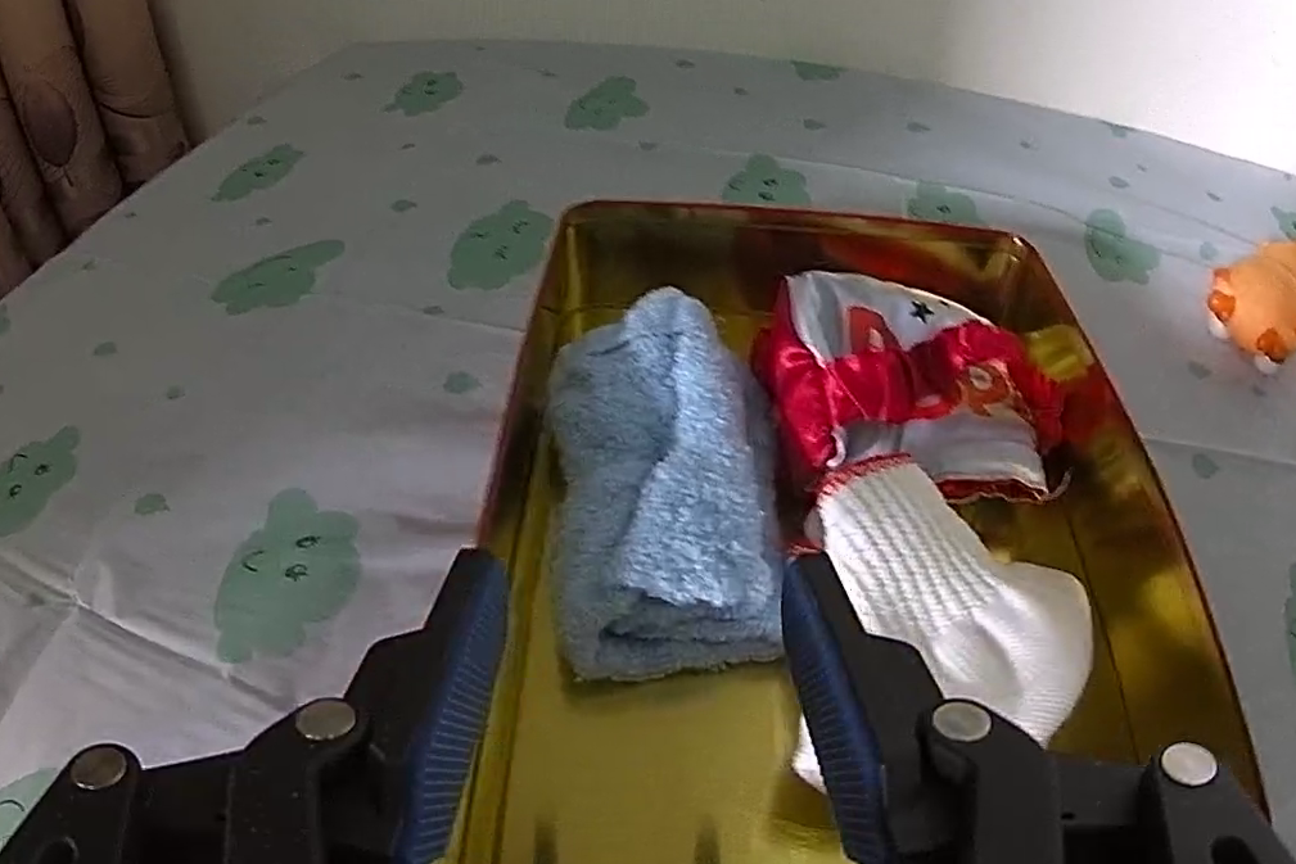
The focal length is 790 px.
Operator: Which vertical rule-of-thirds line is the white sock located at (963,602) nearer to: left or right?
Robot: right
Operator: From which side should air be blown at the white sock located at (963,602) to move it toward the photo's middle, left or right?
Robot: right
